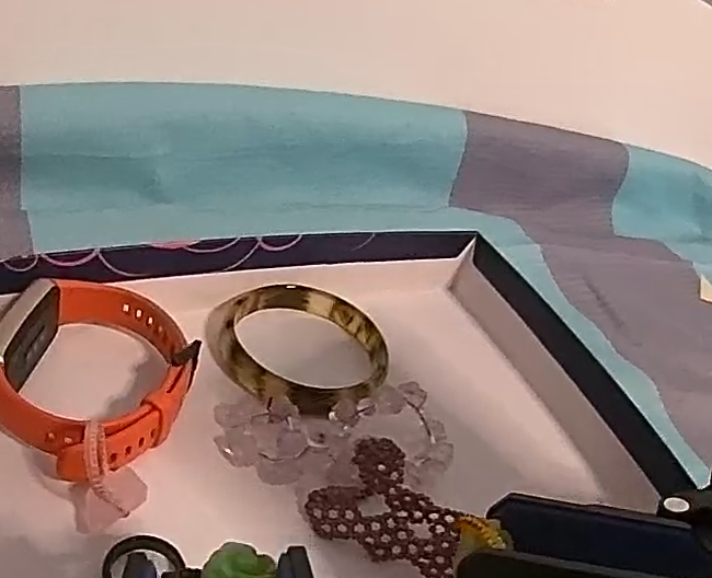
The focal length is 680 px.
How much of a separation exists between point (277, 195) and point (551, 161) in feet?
0.674

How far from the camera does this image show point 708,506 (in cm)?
14.6

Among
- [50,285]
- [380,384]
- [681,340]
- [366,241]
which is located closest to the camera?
[50,285]

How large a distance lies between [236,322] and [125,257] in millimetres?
48

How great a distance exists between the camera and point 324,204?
1.204 ft

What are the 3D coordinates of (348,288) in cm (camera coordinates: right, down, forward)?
(-0.3, 0.0, 28.0)

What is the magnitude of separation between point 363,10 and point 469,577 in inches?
11.72

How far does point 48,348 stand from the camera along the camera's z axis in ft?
0.683

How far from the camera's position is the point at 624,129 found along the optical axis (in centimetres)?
49.7

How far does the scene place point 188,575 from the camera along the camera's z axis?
129mm

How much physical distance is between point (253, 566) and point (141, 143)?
24.0cm

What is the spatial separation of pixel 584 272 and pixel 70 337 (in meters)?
0.276

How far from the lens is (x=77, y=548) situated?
0.154m

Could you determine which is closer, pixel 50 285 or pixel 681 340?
pixel 50 285

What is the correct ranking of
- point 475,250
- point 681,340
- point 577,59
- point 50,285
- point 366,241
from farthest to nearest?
1. point 577,59
2. point 681,340
3. point 475,250
4. point 366,241
5. point 50,285

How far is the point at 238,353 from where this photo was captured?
0.729 ft

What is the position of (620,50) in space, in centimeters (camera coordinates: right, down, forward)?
(19.8, -17.7, 44.7)

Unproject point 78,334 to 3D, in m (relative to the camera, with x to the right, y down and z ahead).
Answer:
(-0.095, 0.014, 0.217)

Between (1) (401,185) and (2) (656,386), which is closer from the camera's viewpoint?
(2) (656,386)

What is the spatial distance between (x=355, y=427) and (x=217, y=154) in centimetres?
17.9

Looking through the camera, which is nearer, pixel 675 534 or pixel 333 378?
pixel 675 534

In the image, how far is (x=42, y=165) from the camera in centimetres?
28.8

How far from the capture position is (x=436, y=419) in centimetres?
22.8
